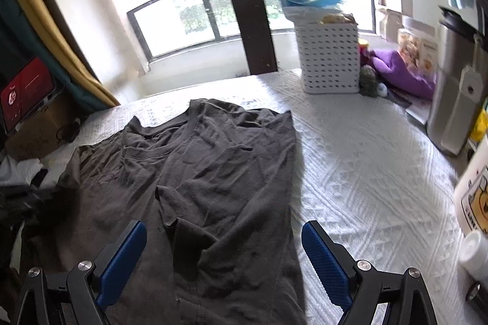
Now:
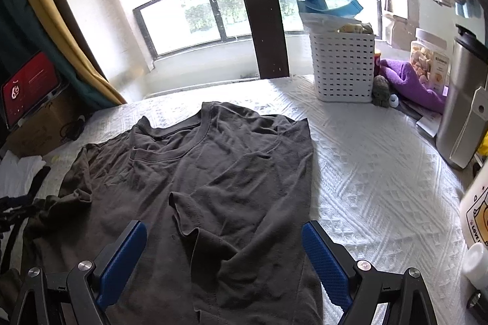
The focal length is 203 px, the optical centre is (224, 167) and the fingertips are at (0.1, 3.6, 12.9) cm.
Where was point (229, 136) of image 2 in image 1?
[214, 131]
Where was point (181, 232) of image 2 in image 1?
[164, 223]
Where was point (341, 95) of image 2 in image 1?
[328, 87]
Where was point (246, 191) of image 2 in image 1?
[228, 182]
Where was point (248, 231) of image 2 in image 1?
[228, 221]
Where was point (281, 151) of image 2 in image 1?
[264, 142]
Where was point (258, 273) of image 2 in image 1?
[236, 262]
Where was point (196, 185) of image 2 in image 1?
[182, 179]
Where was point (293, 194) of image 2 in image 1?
[273, 183]
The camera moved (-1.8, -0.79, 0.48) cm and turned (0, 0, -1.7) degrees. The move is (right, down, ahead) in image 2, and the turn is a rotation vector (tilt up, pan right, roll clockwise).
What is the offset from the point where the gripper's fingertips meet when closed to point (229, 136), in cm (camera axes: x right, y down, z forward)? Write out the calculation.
Match in image 1: (214, 131)
Lens distortion: small
Without the rotation = (214, 131) rotated by (0, 0, 1.7) degrees = (215, 131)
Disparity in x = 215 - 229 = -14 px
Pixels from centre = 215 - 224 = -9 px
Depth = (focal length * move right - pixels from centre * move ahead) / disparity = (203 * (-1.8) - (-9) * 0.48) / (-14) = (-365.4 - (-4.32)) / (-14) = -361.08 / (-14) = 25.8 cm
Right of the camera = (x - centre x) * depth / focal length = (229 - 224) * 25.8 / 203 = 0.6 cm
Down from the camera = (y - centre y) * depth / focal length = (136 - 167) * 25.8 / 203 = -3.9 cm
Offset = (right, down, depth) - fingertips = (0.6, -3.9, 25.8) - (0.1, 3.6, 12.9) = (0.5, -7.5, 12.9) cm
Is that point where the fingertips would close? no
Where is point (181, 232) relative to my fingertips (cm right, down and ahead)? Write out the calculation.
Match in image 1: (164, 223)
Lens distortion: small
Without the rotation = (164, 223) rotated by (0, 0, 1.7) degrees = (162, 221)
Disparity in x = 162 - 181 = -19 px
Pixels from centre = 162 - 224 = -62 px
Depth = (focal length * move right - pixels from centre * move ahead) / disparity = (203 * (-1.8) - (-62) * 0.48) / (-19) = (-365.4 - (-29.76)) / (-19) = -335.64 / (-19) = 17.7 cm
Right of the camera ~ -3.9 cm
Down from the camera ~ 5.9 cm
Offset = (right, down, depth) - fingertips = (-3.9, 5.9, 17.7) - (0.1, 3.6, 12.9) = (-4.0, 2.3, 4.8) cm
Is that point where the fingertips would close? no
